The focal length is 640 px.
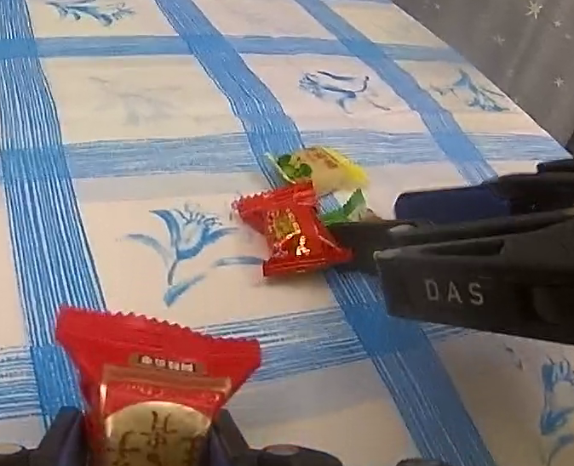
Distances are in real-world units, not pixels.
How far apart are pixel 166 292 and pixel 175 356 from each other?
7.7cm

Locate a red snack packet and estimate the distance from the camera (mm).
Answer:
(152, 436), 130 mm

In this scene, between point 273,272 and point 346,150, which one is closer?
point 273,272

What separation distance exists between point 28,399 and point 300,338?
0.096 m

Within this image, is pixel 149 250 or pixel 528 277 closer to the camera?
pixel 528 277

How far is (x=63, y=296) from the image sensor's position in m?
0.207

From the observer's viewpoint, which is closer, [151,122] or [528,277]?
[528,277]

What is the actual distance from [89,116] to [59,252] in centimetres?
9.3

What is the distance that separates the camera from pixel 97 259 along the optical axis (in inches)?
8.82

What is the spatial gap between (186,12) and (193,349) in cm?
32.0

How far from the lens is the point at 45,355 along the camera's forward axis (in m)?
0.187

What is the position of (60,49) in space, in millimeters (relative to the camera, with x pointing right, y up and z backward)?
(-124, 106, -335)

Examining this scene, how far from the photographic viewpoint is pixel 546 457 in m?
0.211

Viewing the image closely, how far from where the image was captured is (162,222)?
0.248 meters

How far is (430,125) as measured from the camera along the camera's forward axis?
0.372m

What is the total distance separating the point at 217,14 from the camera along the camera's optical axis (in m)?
0.423

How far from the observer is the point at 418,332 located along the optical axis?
0.795 ft

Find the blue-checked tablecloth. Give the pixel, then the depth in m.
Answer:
(29,205), 0.235 m

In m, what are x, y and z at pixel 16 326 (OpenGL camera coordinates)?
(-0.087, -0.030, -0.192)
